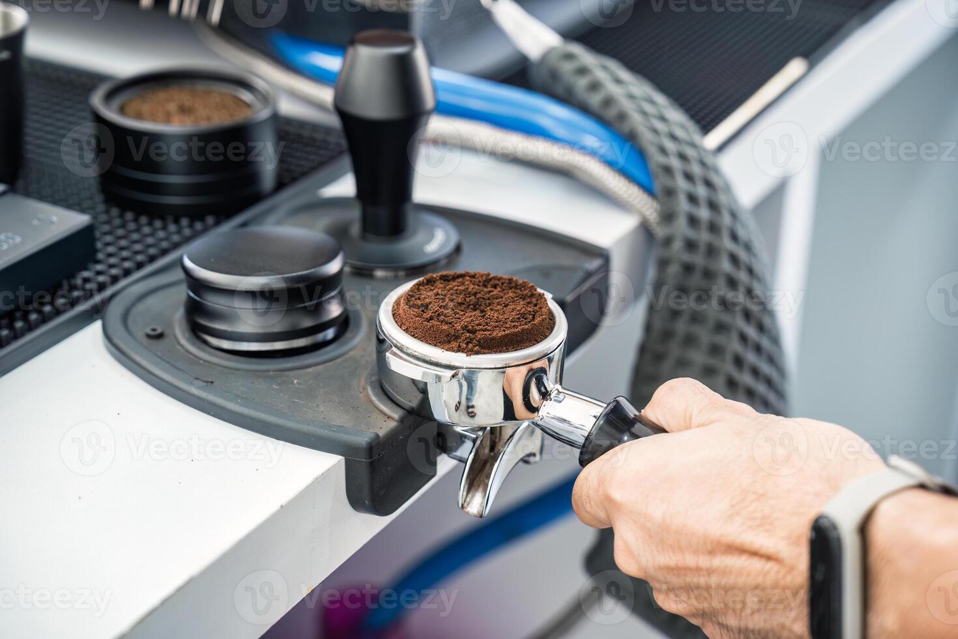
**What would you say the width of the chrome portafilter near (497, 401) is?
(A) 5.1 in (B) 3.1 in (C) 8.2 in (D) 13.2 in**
(B)

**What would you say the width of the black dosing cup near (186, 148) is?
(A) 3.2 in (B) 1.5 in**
(A)

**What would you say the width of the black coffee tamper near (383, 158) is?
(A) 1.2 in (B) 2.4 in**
(B)

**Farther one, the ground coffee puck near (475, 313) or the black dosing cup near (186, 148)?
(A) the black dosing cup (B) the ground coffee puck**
(A)

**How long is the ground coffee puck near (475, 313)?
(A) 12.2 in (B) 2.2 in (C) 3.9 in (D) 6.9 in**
(B)

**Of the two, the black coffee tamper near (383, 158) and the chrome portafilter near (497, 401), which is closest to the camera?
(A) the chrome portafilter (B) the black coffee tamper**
(A)

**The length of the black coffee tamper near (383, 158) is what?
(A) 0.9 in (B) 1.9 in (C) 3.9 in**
(C)

